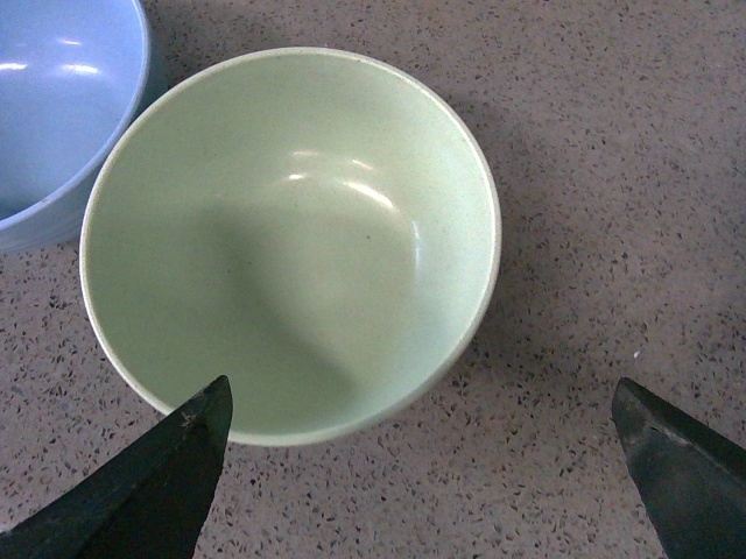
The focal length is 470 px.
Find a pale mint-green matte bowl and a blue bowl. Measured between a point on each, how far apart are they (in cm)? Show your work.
Pale mint-green matte bowl: at (291, 227), depth ≈ 20.4 cm
Blue bowl: at (82, 64), depth ≈ 22.6 cm
Difference across the image ≈ 13.6 cm
Depth difference = 22.6 − 20.4 = 2.2 cm
Straight-line distance = √(difference across the image² + depth difference²) = √(13.6² + 2.2²) = 13.8 cm
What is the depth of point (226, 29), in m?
0.236
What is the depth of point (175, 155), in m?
0.170
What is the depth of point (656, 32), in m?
0.225
